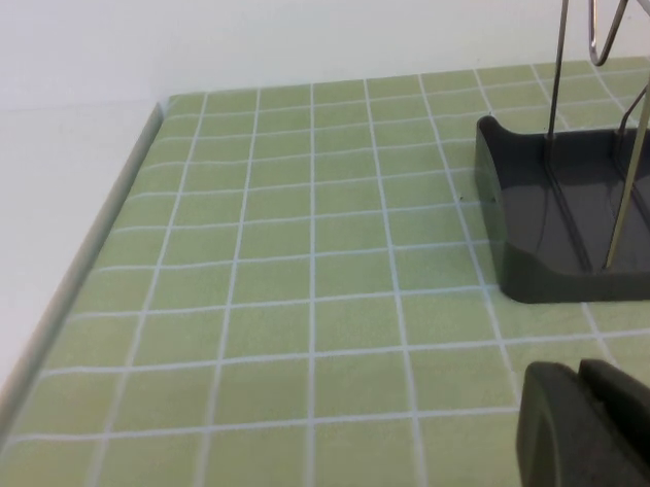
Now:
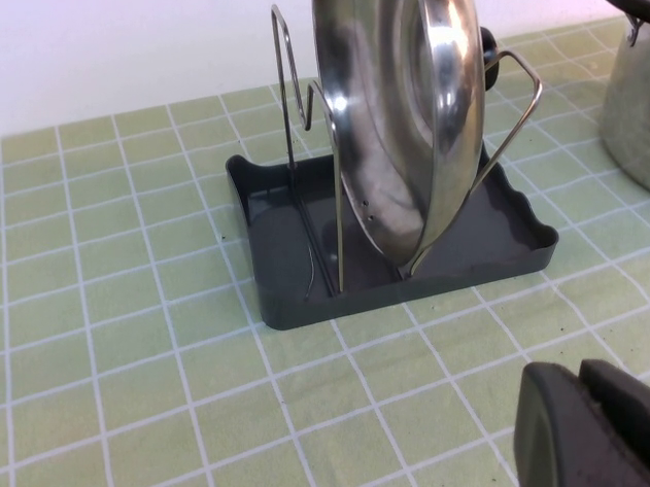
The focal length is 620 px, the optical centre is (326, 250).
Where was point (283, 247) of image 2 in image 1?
[529, 217]
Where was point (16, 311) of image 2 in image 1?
[250, 230]
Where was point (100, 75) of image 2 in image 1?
[362, 37]
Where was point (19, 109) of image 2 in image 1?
[282, 62]
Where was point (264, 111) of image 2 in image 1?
[521, 88]
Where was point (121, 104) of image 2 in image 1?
[375, 70]
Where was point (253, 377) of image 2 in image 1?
[479, 336]
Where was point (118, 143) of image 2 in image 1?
[367, 103]
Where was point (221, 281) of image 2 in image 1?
[454, 238]
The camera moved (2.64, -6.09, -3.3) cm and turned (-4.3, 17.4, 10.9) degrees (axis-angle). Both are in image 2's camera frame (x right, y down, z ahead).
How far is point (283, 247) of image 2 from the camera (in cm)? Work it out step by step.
Match in image 1: (529, 217)
Lens distortion: small
Without the rotation = (529, 217) rotated by (4.3, -17.4, -10.9) degrees = (322, 154)
Parallax in y = 154 - 247 = -93 px
Pixels from centre = 154 - 250 = -96 px
Depth = (focal length * move down - pixels from centre * move ahead) / parallax = (620 * (-6.09) - (-96) * (-3.3)) / (-93) = (-3775.8 - 316.8) / (-93) = -4092.6 / (-93) = 44.0 cm
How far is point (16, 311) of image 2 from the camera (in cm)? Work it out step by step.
Match in image 1: (250, 230)
Lens distortion: small
Without the rotation = (250, 230) rotated by (4.3, -17.4, -10.9) degrees = (38, 215)
Parallax in y = 215 - 311 = -96 px
Pixels from centre = 215 - 250 = -35 px
Depth = (focal length * move down - pixels from centre * move ahead) / parallax = (620 * (-6.09) - (-35) * (-3.3)) / (-96) = (-3775.8 - 115.5) / (-96) = -3891.3 / (-96) = 40.5 cm
